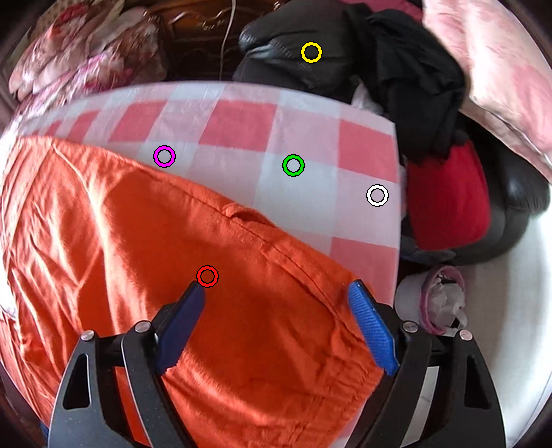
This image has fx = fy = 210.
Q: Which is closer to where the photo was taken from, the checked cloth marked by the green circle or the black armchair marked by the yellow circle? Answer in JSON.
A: {"value": "checked cloth"}
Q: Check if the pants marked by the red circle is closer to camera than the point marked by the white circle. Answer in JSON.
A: {"value": true}
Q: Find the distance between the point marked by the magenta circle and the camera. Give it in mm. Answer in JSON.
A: {"value_mm": 138}
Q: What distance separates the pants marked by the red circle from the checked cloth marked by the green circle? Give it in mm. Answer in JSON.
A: {"value_mm": 90}
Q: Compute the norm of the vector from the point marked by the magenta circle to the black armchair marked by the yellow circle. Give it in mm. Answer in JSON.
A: {"value_mm": 260}
